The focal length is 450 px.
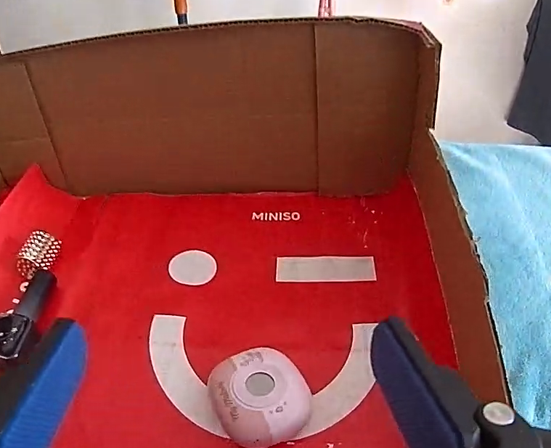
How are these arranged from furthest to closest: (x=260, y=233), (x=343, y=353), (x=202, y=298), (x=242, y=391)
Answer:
(x=260, y=233)
(x=202, y=298)
(x=343, y=353)
(x=242, y=391)

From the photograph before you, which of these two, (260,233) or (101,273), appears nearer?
(101,273)

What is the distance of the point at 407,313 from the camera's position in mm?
253

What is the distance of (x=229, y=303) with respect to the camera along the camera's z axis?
270 mm

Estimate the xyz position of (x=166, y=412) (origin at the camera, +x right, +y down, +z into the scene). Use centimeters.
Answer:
(-5.5, 9.9, 21.2)

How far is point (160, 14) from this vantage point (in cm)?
121.1

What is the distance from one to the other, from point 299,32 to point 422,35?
7.6cm

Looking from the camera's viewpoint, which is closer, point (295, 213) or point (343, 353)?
point (343, 353)

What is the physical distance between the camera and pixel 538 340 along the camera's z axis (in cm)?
23.6

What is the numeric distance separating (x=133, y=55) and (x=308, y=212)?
167mm

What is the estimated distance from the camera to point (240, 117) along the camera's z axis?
0.30 meters

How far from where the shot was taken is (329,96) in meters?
0.29

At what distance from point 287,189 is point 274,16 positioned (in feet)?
3.48

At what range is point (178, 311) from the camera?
0.26m

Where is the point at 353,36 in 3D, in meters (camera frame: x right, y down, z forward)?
(0.051, -0.115, 0.256)

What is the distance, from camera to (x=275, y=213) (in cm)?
33.0

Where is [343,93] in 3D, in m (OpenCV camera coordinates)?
(0.046, -0.085, 0.283)

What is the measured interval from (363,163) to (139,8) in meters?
1.17

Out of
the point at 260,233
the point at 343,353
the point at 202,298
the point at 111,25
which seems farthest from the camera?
the point at 111,25

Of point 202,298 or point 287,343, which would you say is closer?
point 287,343

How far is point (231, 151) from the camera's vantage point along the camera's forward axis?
0.32 metres

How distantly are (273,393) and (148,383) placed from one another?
0.07 meters

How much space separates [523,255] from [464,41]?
122.1 cm
